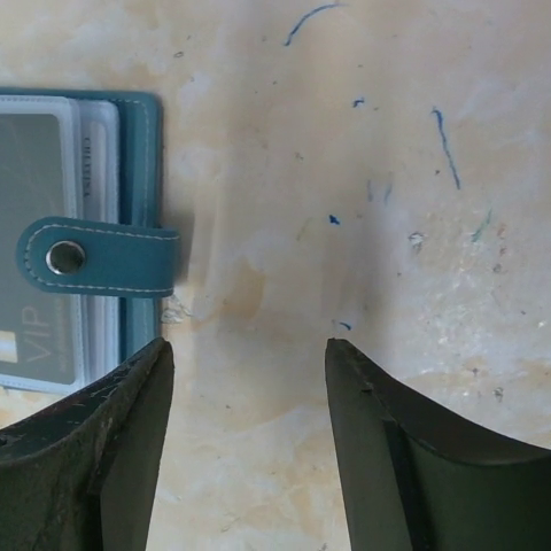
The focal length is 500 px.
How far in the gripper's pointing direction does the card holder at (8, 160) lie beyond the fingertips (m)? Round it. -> 0.05 m.
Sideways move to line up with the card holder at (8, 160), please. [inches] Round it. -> 3 in to the left.
